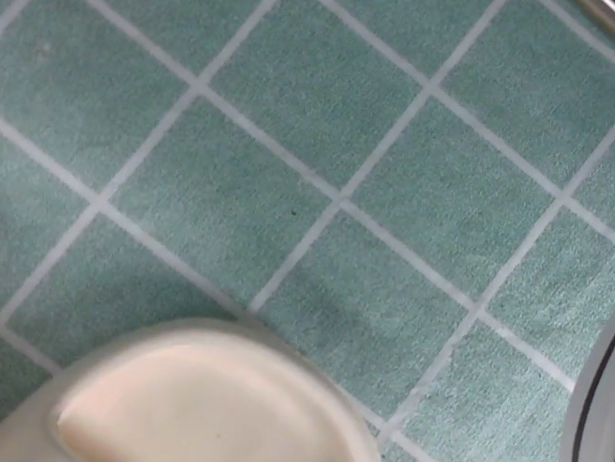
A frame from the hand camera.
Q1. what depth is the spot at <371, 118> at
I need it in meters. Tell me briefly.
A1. The camera sees the spot at <371, 118> at a depth of 0.233 m.

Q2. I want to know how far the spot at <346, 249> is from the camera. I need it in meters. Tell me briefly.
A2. The camera is separated from the spot at <346, 249> by 0.230 m.

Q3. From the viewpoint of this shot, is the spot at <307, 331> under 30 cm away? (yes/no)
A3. Yes.

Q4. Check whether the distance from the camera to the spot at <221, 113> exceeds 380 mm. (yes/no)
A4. No.

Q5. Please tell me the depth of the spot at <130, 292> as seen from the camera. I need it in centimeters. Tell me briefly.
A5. The spot at <130, 292> appears at a camera distance of 22.9 cm.

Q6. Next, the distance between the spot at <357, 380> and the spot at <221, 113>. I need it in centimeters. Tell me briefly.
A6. The distance of the spot at <357, 380> from the spot at <221, 113> is about 8.0 cm.

